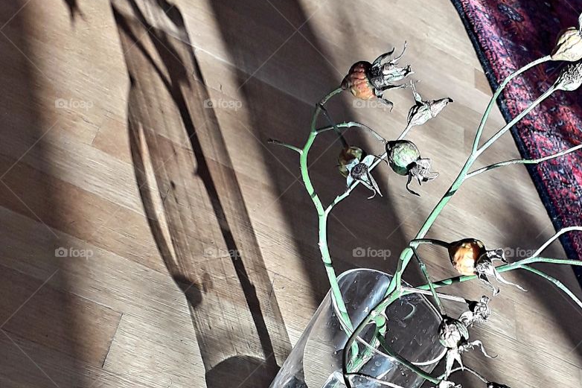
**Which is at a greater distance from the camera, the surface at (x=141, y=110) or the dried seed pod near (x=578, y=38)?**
The surface at (x=141, y=110)

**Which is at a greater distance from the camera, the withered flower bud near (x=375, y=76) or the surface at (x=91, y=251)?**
The surface at (x=91, y=251)

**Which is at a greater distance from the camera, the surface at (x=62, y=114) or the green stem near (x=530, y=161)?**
The surface at (x=62, y=114)

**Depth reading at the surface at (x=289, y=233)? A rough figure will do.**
109 centimeters

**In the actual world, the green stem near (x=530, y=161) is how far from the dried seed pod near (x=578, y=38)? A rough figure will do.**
7 centimeters

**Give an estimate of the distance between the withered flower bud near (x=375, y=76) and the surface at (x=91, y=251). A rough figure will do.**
38 centimeters

